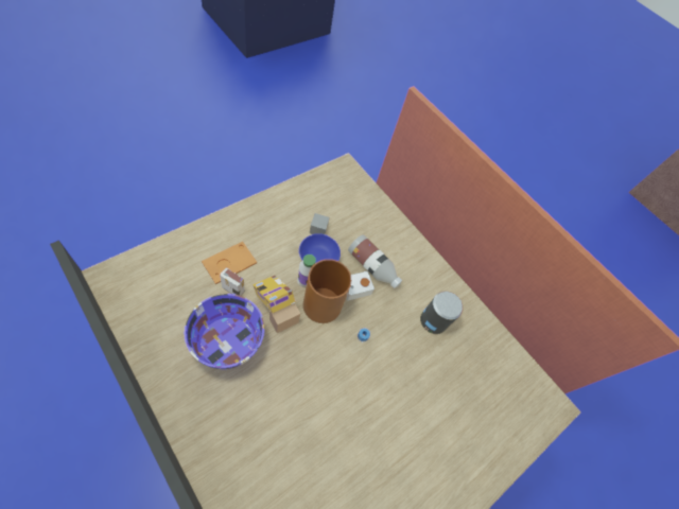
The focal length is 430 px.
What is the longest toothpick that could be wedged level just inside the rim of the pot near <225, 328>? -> 16.1 centimeters
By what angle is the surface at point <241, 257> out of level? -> 0°
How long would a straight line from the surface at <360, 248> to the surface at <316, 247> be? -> 12.4 centimeters
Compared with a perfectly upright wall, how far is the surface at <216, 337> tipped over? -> 90°
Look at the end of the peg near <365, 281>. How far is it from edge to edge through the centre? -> 2.6 centimeters
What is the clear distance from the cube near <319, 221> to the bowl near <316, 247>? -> 0.9 centimeters
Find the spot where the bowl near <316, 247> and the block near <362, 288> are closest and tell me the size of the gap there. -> 4.0 centimeters
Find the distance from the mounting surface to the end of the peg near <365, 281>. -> 0.6 centimeters
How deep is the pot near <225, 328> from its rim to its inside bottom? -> 8.3 centimeters
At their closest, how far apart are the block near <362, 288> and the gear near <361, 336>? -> 8.8 centimeters
